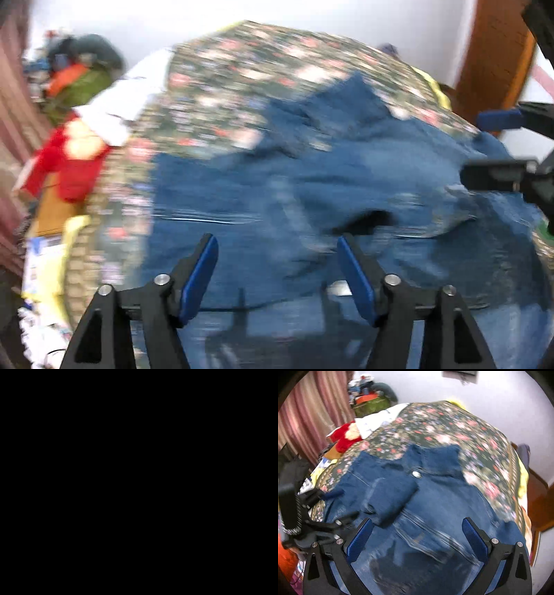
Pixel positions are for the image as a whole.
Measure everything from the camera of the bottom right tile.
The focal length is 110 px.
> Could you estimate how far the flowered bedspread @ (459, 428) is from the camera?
0.481 m
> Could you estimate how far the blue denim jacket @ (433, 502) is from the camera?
0.250 m
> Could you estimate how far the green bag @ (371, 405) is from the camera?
1.047 m
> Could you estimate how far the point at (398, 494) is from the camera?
0.254 m
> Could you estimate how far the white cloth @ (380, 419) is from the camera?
0.555 m
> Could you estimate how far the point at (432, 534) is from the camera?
0.194 m
